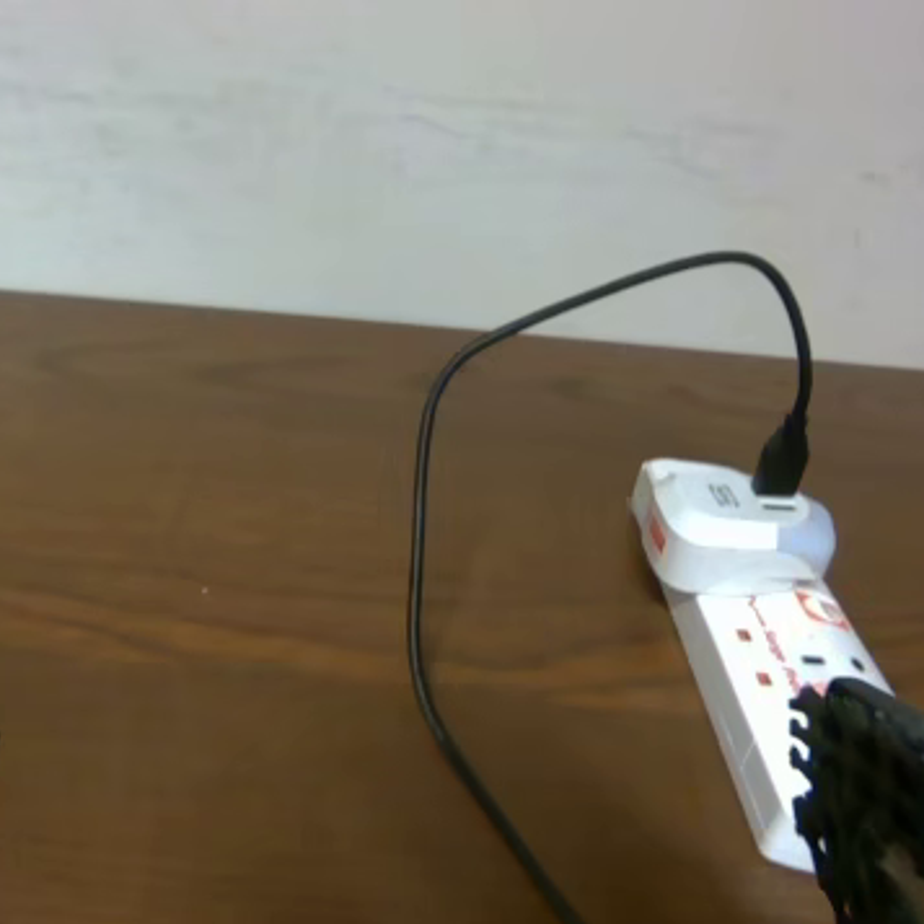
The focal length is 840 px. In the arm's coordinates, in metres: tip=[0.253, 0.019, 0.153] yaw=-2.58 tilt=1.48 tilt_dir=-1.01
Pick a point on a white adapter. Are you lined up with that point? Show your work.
White adapter: at (736, 547)
Where the gripper would land if lowered vertically: below the image
Offset right in the image ≈ 0.144 m
Offset up in the image ≈ 0.200 m
Image right, in the arm's axes = (cos(yaw), sin(yaw)) = (cos(-2.58), sin(-2.58)) = (-0.846, -0.533)
Image up, in the arm's axes = (-sin(yaw), cos(yaw)) = (0.533, -0.846)
Move = offset right · image right + offset up · image up = 0.144 · (-0.846, -0.533) + 0.200 · (0.533, -0.846) = (-0.015, -0.246) m
New position = tip + move = (0.253, 0.019) + (-0.015, -0.246) = (0.238, -0.227) m
Length of the move = √((-0.015)² + (-0.246)²) = 0.246 m
Lined up (within 0.02 m)? 0.246 ≥ 0.02, so no
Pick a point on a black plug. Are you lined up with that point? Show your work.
Black plug: at (782, 456)
Where the gripper would land if lowered vertically: below the image
Offset right in the image ≈ 0.168 m
Offset up in the image ≈ 0.231 m
Image right, in the arm's axes = (cos(yaw), sin(yaw)) = (cos(-2.58), sin(-2.58)) = (-0.846, -0.533)
Image up, in the arm's axes = (-sin(yaw), cos(yaw)) = (0.533, -0.846)
Move = offset right · image right + offset up · image up = 0.168 · (-0.846, -0.533) + 0.231 · (0.533, -0.846) = (-0.019, -0.285) m
New position = tip + move = (0.253, 0.019) + (-0.019, -0.285) = (0.234, -0.266) m
Length of the move = √((-0.019)² + (-0.285)²) = 0.286 m
Lined up (within 0.02 m)? 0.286 ≥ 0.02, so no
